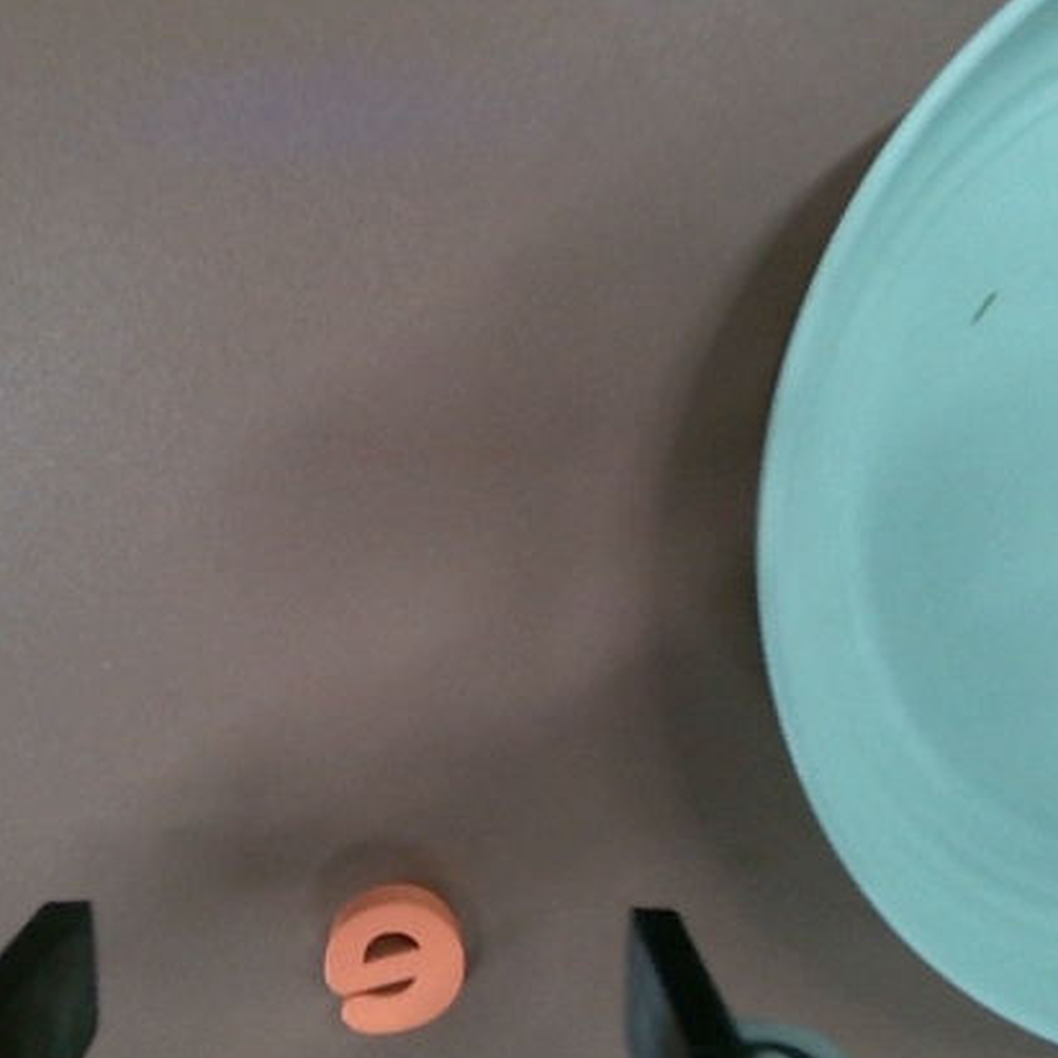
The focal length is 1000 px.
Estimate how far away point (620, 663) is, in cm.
17.9
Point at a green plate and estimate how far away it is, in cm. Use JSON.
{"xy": [995, 599], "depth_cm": 17.6}
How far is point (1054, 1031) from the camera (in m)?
0.168
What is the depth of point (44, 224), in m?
0.163
